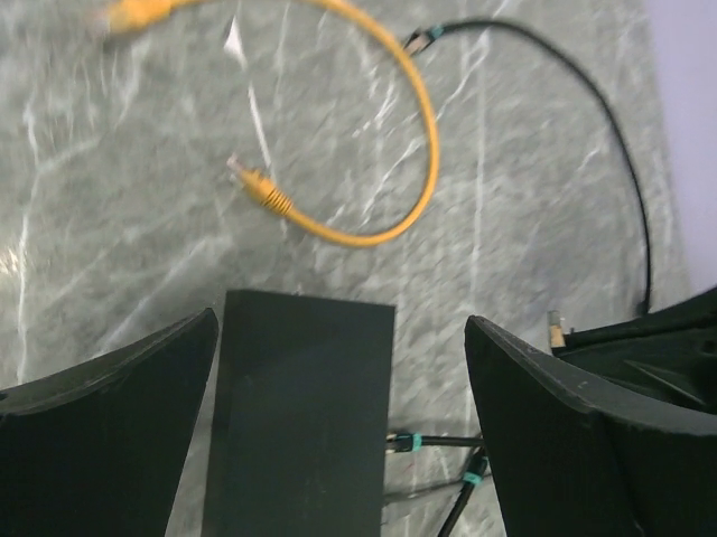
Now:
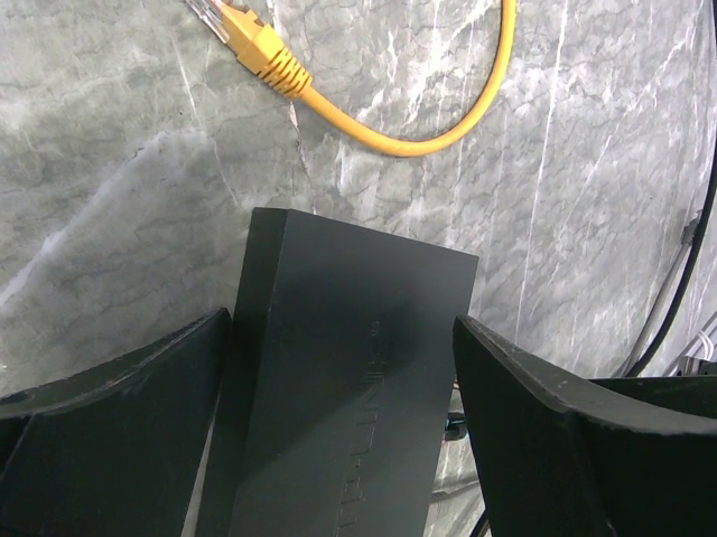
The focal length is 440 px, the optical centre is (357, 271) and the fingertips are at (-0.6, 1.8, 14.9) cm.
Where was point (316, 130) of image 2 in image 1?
[298, 233]
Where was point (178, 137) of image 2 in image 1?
[214, 242]
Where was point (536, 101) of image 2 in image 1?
[464, 203]
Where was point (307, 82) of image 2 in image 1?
[290, 206]
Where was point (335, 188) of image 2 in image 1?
[313, 269]
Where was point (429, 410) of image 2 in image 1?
[372, 423]
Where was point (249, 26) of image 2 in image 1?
[255, 179]
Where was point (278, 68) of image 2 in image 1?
[272, 200]
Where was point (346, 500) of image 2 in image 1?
[310, 491]
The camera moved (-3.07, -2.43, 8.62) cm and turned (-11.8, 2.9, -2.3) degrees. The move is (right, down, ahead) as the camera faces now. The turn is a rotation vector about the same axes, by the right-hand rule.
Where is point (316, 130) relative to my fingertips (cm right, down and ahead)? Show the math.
Same point in image 1: (298, 233)
Lens distortion: small
Without the rotation = (298, 233) rotated by (11.8, -2.9, 2.3) degrees = (276, 135)
Disparity in x = 276 - 316 = -40 px
Pixels from centre = 276 - 357 = -81 px
Depth = (focal length * move right - pixels from centre * move ahead) / disparity = (440 * (-3.07) - (-81) * 8.62) / (-40) = (-1350.8 - (-698.22)) / (-40) = -652.58 / (-40) = 16.3 cm
Right of the camera = (x - centre x) * depth / focal length = (316 - 357) * 16.3 / 440 = -1.5 cm
Down from the camera = (y - centre y) * depth / focal length = (130 - 271) * 16.3 / 440 = -5.2 cm
From the fingertips = (right, down, depth) - fingertips = (-1.5, -5.2, 16.3) - (-0.6, 1.8, 14.9) = (-0.9, -7.0, 1.4) cm
Would closing now pinch that exact spot? no
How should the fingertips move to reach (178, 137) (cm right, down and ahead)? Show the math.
Same point in image 1: (214, 242)
Lens distortion: small
Without the rotation = (214, 242) rotated by (11.8, -2.9, 2.3) degrees = (186, 140)
Disparity in x = 186 - 178 = 8 px, too small to triangulate
Depth by eye: about 13.7 cm
Right of the camera = (x - centre x) * depth / focal length = (178 - 357) * 13.7 / 440 = -5.6 cm
Down from the camera = (y - centre y) * depth / focal length = (137 - 271) * 13.7 / 440 = -4.2 cm
From the fingertips = (right, down, depth) - fingertips = (-5.6, -4.2, 13.7) - (-0.6, 1.8, 14.9) = (-5.0, -6.0, -1.2) cm
Would closing now pinch that exact spot? no
